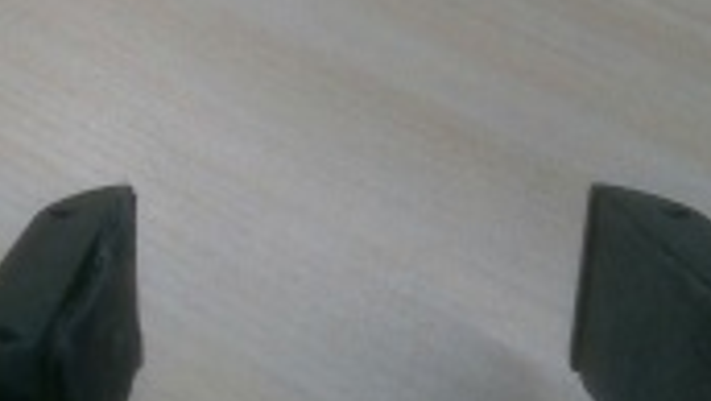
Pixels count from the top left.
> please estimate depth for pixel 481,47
It's roughly 15.4 centimeters from the lens.
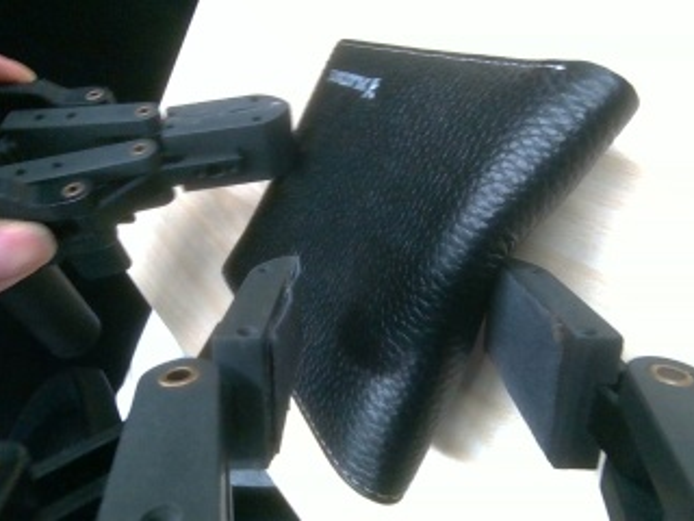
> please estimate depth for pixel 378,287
It's roughly 12.0 centimeters from the lens.
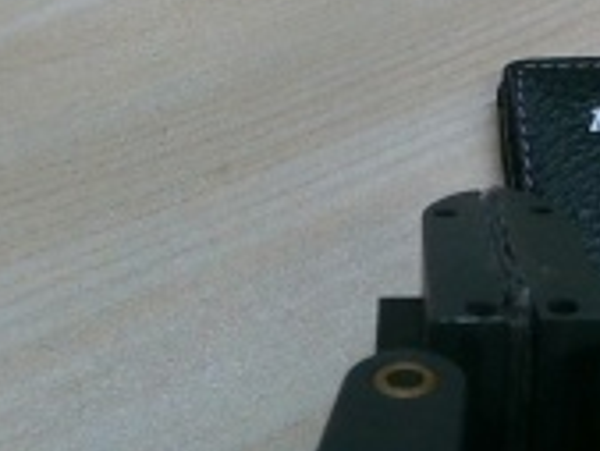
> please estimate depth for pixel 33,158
It's roughly 13.4 centimeters from the lens.
